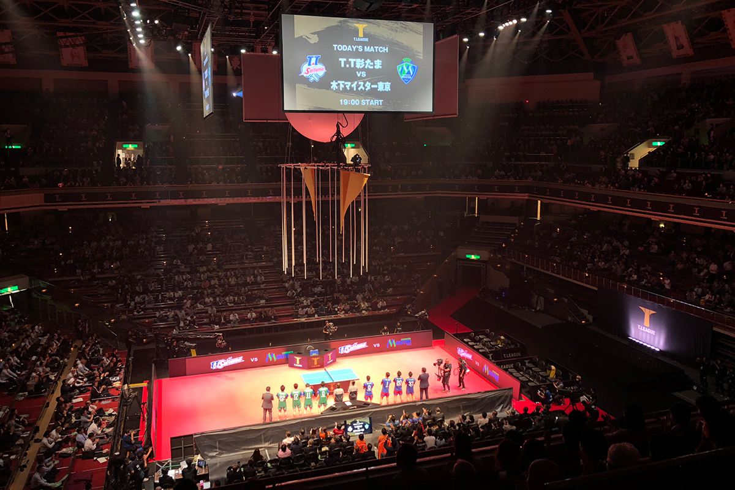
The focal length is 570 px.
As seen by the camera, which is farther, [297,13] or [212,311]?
[212,311]

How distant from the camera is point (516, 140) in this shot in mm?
34344

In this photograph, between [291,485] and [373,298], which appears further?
[373,298]

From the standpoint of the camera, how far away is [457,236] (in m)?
34.7

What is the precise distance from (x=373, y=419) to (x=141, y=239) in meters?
18.3

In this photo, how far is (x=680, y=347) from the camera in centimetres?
2062

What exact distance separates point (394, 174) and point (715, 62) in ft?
56.5

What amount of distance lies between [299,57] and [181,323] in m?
16.4

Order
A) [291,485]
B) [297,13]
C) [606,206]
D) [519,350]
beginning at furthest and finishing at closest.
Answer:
[606,206], [519,350], [297,13], [291,485]

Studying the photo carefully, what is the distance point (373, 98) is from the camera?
11.5 metres

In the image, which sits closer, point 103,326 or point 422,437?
point 422,437

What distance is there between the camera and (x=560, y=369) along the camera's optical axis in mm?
20078

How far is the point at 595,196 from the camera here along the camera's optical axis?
27297mm

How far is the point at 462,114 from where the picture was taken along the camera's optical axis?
124 feet

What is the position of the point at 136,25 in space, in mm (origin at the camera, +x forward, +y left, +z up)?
(19156, 7810, 7436)

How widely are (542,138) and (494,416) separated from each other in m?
22.1

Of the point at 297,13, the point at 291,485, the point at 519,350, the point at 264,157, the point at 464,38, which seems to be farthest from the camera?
the point at 264,157

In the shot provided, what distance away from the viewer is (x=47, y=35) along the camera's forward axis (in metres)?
30.0

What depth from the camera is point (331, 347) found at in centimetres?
2355

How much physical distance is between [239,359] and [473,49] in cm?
2445

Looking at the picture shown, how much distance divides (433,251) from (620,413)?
16.9 m

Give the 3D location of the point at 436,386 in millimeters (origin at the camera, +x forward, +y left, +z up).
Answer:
(21281, -2592, -5312)

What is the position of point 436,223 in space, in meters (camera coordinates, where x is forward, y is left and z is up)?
(35.38, -4.31, 1.32)
